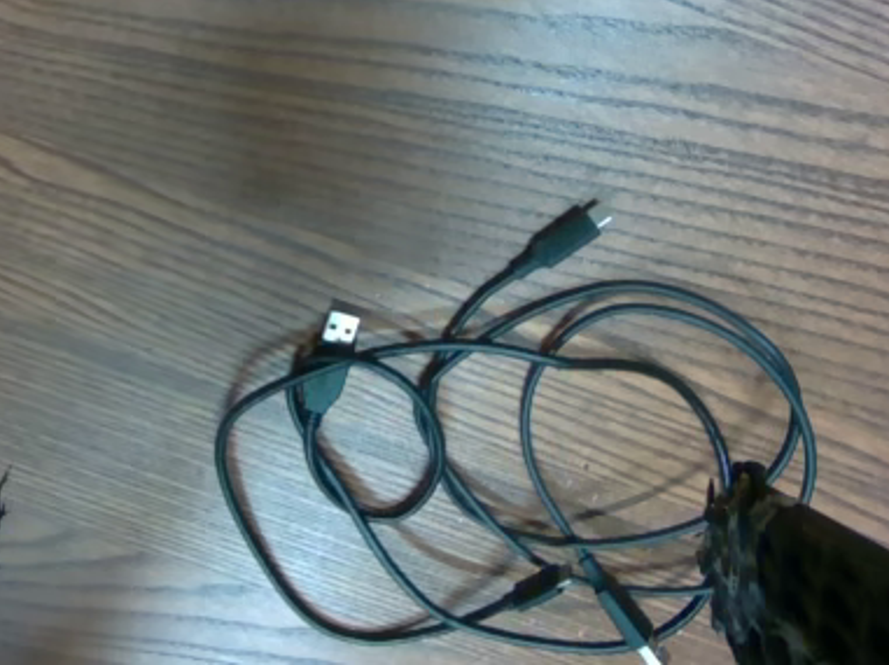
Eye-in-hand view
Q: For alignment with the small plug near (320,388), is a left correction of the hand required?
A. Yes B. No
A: A. Yes
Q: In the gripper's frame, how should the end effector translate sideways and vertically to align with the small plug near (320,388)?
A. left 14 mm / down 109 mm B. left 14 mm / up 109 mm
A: A. left 14 mm / down 109 mm
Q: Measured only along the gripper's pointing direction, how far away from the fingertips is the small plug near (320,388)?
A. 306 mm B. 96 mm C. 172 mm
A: C. 172 mm
